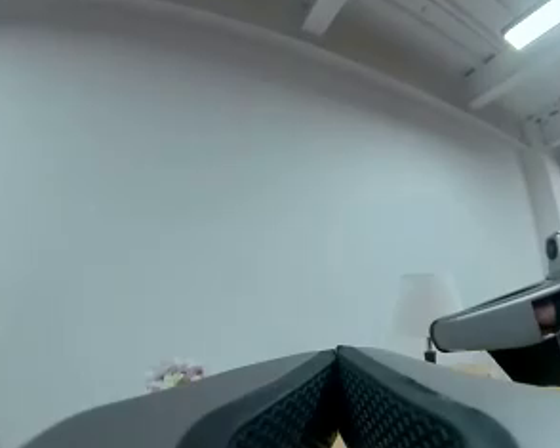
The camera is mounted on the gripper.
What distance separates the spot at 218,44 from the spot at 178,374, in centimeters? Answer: 141.7 centimeters
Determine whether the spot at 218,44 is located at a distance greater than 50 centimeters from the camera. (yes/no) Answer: yes
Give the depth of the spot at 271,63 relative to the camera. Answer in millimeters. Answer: 1352 millimeters
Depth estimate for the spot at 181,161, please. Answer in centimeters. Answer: 115.7 centimeters
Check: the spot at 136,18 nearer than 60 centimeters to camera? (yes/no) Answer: no
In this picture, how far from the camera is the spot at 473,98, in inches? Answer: 65.4 inches
